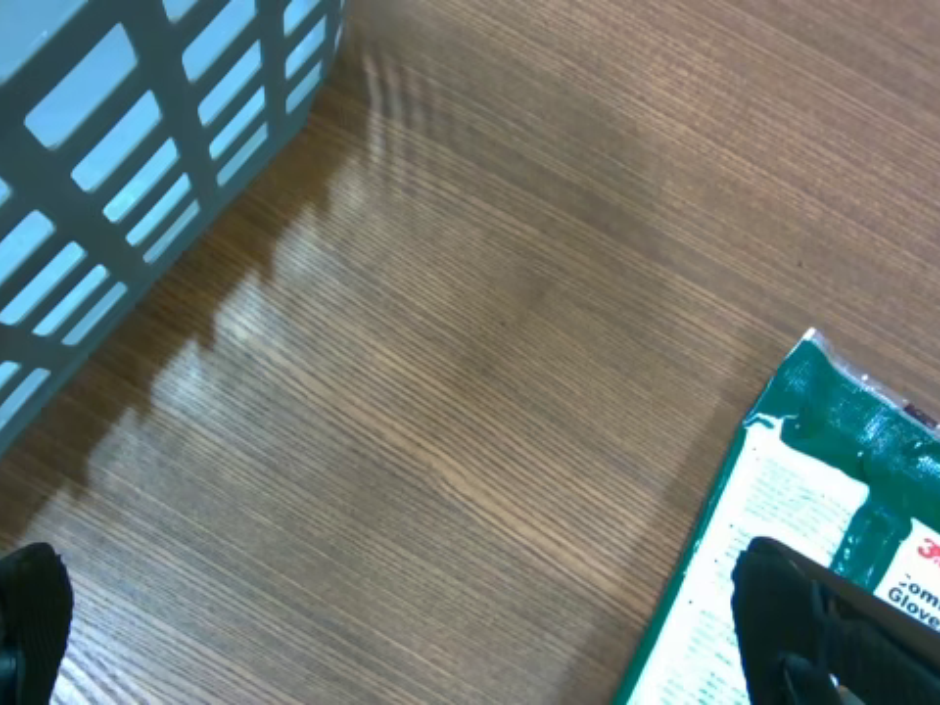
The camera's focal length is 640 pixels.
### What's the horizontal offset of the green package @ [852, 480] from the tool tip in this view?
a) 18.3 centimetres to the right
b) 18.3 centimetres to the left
a) 18.3 centimetres to the right

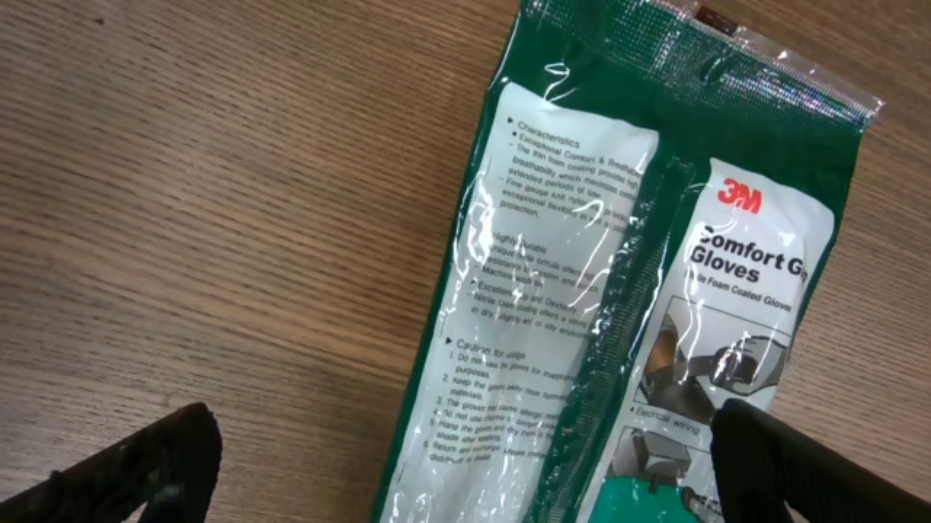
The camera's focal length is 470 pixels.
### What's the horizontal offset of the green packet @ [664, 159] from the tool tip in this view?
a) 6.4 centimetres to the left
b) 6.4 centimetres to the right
b) 6.4 centimetres to the right

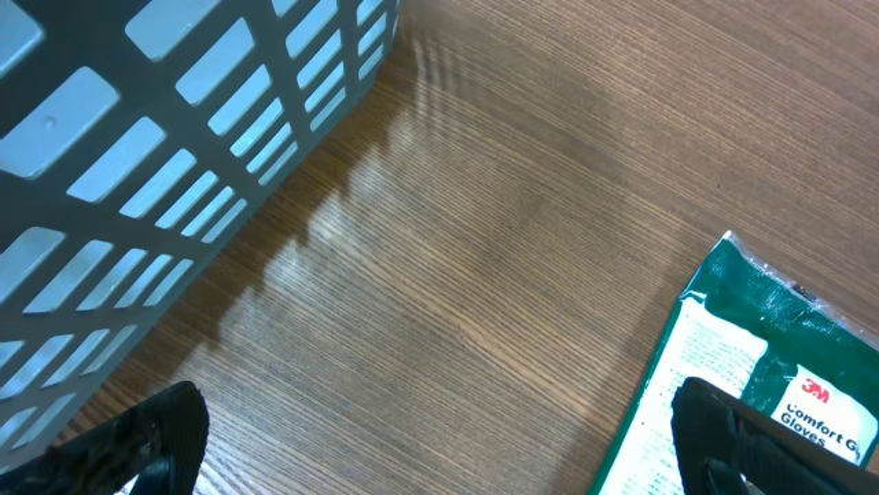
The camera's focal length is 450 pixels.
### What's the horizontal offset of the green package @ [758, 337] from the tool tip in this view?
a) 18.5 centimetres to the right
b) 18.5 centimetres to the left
a) 18.5 centimetres to the right

